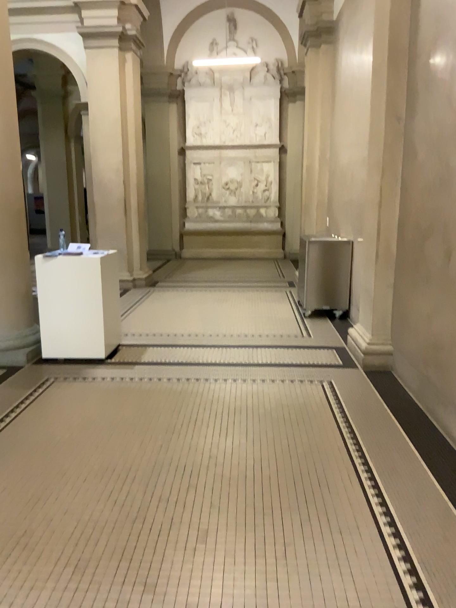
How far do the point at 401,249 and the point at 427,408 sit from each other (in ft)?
4.49

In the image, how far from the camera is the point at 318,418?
355 cm

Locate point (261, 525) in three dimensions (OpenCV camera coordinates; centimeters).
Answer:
(16, 106, 237)

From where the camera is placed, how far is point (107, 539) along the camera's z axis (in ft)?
7.43

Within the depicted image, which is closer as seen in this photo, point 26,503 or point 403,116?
point 26,503

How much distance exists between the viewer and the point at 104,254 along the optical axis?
477 centimetres

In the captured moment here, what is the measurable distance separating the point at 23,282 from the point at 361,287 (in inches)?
127

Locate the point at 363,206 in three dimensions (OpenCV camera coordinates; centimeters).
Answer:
(125, -83, 465)

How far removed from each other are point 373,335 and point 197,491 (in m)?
2.62

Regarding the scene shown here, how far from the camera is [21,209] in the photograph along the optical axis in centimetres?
480

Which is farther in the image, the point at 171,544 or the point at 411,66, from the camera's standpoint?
the point at 411,66

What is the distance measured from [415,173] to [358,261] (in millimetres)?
1094

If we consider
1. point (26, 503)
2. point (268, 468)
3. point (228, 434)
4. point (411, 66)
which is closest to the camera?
point (26, 503)

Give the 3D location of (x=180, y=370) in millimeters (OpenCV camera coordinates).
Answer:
(-422, 663, 4602)

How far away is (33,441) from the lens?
3176mm

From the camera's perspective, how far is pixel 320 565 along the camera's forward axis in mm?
2100

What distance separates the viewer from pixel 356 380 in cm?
433

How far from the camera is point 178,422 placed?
3.46 m

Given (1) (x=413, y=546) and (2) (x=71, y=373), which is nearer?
(1) (x=413, y=546)

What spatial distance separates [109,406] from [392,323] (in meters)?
2.53

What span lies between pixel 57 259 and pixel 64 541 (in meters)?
2.93

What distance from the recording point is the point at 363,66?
4914 mm

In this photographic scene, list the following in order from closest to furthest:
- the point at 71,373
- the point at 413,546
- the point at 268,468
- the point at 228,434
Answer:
the point at 413,546, the point at 268,468, the point at 228,434, the point at 71,373
